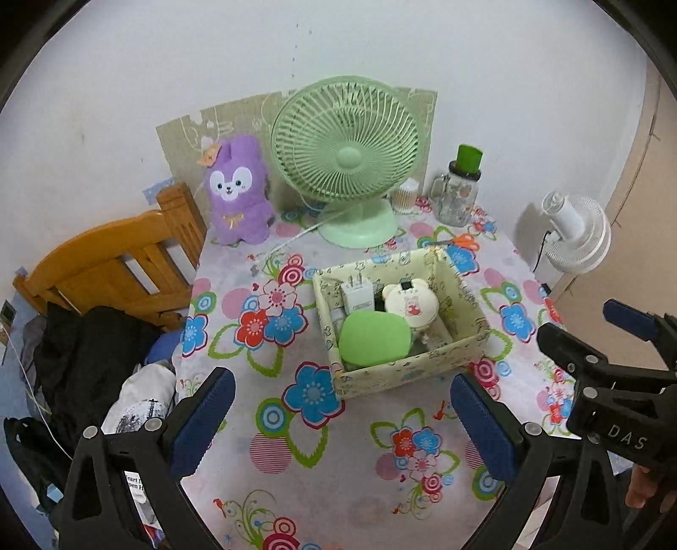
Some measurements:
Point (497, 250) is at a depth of 49.9 cm.
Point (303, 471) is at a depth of 27.4 cm.
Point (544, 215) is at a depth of 75.6 cm.
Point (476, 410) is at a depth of 8.0 cm.
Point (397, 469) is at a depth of 27.1 cm.
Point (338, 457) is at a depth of 28.6 cm.
